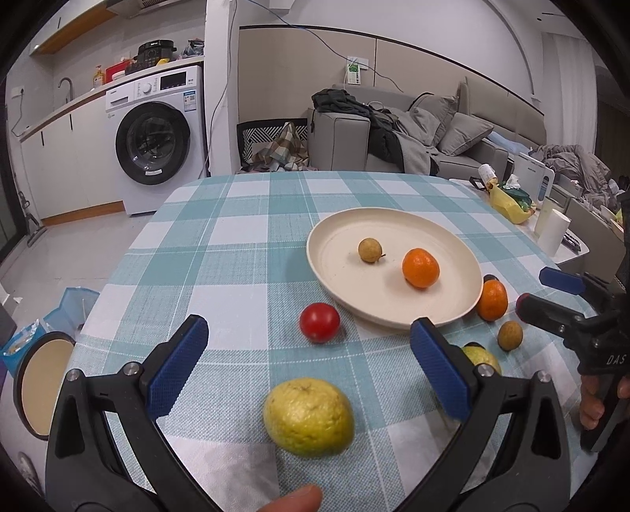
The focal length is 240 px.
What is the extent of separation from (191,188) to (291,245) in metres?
0.336

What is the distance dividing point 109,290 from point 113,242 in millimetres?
1541

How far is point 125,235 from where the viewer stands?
135.4 centimetres

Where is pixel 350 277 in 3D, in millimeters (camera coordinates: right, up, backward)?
(45, -33, -257)

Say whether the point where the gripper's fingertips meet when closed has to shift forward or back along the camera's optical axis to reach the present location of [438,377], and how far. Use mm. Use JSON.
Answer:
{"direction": "back", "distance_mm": 57}

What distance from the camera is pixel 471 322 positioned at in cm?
20.2

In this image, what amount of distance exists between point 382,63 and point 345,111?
1.159 meters

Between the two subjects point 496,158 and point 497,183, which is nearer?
point 497,183

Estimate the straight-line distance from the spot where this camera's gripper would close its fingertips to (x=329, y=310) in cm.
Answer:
6.4

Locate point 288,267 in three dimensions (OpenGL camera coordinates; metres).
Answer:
(-0.023, -0.023, -0.280)

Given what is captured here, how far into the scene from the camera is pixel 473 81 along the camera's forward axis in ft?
5.496

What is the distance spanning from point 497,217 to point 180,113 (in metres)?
1.730

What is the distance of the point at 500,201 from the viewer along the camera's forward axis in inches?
25.78

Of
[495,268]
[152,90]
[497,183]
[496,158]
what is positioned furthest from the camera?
[496,158]

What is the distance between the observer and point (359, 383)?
0.160 meters

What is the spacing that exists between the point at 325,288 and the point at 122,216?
2.096 meters

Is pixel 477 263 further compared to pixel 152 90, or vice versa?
pixel 152 90

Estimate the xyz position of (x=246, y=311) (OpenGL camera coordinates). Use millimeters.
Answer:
(-60, -62, -222)

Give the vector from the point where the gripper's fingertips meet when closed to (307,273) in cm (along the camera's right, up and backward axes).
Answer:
(-0.1, 0.5, -13.9)

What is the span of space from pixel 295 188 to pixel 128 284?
36.0 cm

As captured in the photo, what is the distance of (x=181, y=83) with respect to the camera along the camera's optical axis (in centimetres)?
118.2

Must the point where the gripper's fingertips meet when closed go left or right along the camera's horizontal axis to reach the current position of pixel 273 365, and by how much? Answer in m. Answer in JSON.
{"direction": "left", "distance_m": 0.027}

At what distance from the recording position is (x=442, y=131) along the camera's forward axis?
1.553 metres

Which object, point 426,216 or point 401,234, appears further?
point 426,216

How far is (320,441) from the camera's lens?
9.3 centimetres

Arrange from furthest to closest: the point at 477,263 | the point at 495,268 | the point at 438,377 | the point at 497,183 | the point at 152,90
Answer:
the point at 152,90, the point at 497,183, the point at 495,268, the point at 477,263, the point at 438,377

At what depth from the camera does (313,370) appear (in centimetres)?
17.0
